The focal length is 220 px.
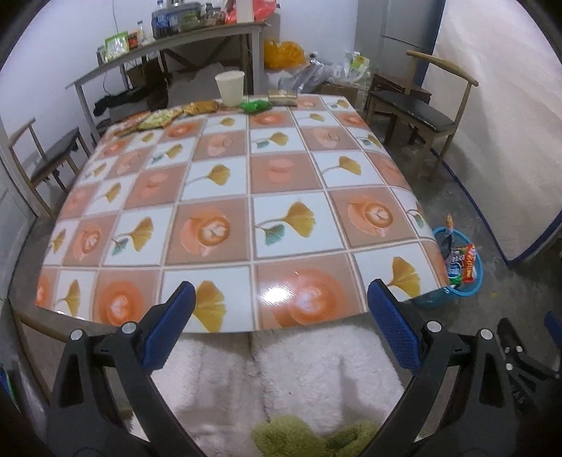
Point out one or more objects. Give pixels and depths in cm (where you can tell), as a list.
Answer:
- crumpled green wrapper (255, 105): 43.2 cm
- white paper cup (230, 88): 44.0 cm
- cluttered side table (176, 42)
- flat brown packet (283, 97): 46.8 cm

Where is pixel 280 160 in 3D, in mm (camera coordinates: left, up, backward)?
(4, 98, -322)

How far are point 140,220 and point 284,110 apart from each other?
15.54 inches

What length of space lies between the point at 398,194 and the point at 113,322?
15.63 inches

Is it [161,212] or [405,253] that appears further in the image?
[161,212]

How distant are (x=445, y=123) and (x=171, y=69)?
7.481ft

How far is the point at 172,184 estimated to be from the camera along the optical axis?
28.8cm

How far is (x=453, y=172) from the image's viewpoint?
1.11 m

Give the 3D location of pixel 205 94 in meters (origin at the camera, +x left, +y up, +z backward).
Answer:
(0.557, 0.936, -1.289)

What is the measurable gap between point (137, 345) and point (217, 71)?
1686 mm

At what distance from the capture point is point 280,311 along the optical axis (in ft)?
0.58

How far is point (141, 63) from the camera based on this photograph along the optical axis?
1117mm

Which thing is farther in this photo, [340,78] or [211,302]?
[340,78]

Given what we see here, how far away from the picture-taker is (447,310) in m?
0.60

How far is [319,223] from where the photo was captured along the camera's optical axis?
0.24m

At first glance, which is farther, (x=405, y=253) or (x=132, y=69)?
(x=132, y=69)

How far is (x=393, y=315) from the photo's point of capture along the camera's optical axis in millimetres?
80

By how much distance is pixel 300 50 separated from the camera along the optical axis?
1.40m
